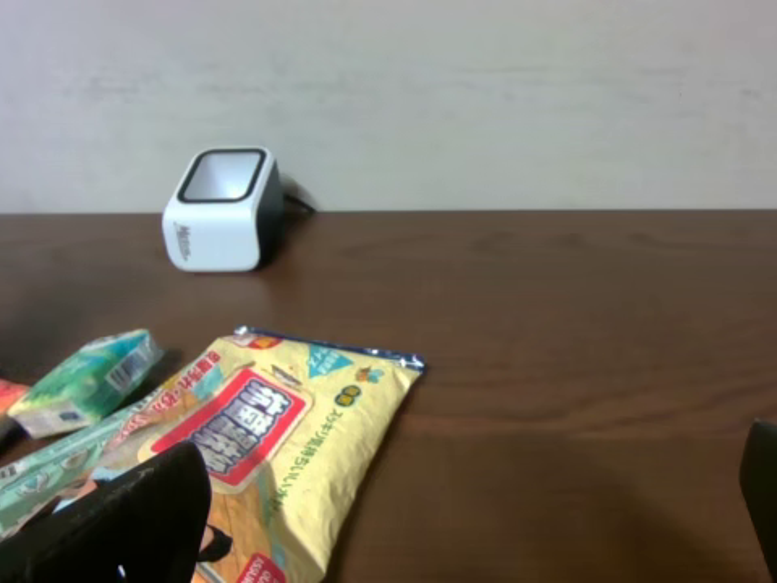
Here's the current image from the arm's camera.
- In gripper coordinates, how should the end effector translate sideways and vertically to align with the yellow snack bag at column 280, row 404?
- It's 4.0 inches left and 4.2 inches down in the gripper's frame.
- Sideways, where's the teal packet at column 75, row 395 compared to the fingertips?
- 8.9 inches left, approximately.
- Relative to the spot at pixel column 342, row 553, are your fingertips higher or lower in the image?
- In the image, the fingertips appear higher than the spot at pixel column 342, row 553.
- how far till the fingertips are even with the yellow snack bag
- 6.5 inches in the pointing direction.
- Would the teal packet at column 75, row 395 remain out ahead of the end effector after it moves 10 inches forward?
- No
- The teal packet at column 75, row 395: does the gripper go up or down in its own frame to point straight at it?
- In the gripper frame, the vertical direction toward the teal packet at column 75, row 395 is down.
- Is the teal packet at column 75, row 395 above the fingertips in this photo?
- Yes.
